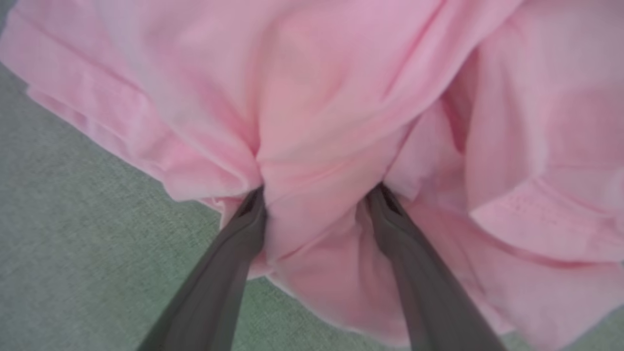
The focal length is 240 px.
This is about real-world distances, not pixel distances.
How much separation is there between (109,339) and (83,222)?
1.88 inches

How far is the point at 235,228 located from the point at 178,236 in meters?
0.032

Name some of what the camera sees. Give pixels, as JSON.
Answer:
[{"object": "pink garment", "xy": [341, 97]}]

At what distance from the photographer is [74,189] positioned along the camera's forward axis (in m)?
0.088

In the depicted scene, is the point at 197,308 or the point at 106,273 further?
the point at 106,273

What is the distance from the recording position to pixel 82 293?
0.087 metres

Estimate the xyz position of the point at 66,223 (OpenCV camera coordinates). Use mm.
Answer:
(-95, 22, 87)

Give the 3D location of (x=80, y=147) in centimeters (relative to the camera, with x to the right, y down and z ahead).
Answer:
(-9.1, -0.7, 8.9)

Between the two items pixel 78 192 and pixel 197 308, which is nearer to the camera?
pixel 197 308

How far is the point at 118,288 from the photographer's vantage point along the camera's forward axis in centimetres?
8.8

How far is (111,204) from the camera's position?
8.9cm

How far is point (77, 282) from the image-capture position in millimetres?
87

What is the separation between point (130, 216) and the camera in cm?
9.0

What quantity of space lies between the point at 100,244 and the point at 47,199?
1.07 inches

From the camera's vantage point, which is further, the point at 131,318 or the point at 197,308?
the point at 131,318

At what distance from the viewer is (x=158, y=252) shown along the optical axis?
3.55 inches

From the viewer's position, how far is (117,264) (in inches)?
3.46

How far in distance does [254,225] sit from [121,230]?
56mm
